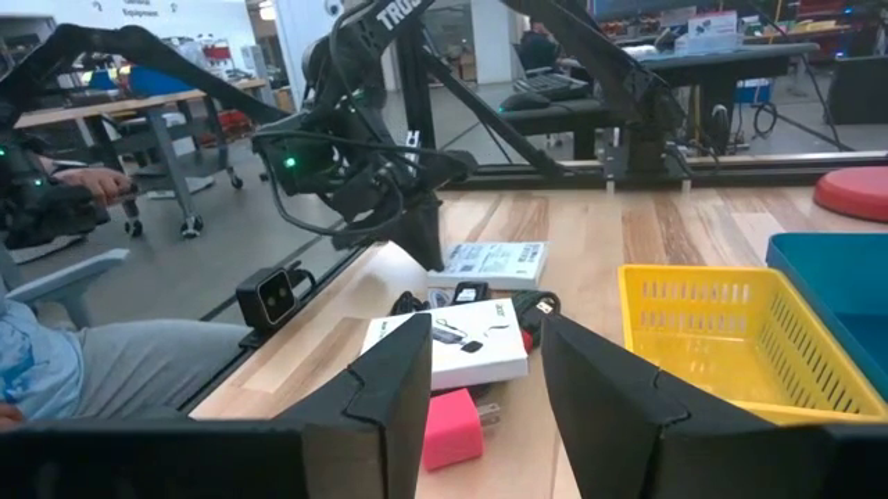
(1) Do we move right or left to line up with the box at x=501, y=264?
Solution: right
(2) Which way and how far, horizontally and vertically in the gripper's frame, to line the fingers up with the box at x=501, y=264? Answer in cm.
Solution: 4.8 right, 12.3 down
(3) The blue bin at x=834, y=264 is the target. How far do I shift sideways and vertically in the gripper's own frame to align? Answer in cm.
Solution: 29.8 right, 7.6 down
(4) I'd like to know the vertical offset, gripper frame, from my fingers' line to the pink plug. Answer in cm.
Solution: 13.8 down
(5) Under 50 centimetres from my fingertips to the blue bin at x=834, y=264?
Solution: Yes
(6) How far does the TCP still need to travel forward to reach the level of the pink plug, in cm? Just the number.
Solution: 11.5
